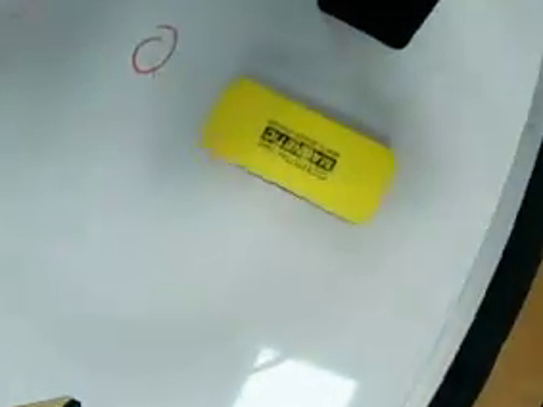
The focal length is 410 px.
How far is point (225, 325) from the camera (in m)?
0.26
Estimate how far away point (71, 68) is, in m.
0.25
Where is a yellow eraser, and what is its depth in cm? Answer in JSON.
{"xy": [259, 129], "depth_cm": 23.1}
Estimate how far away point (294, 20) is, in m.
0.26
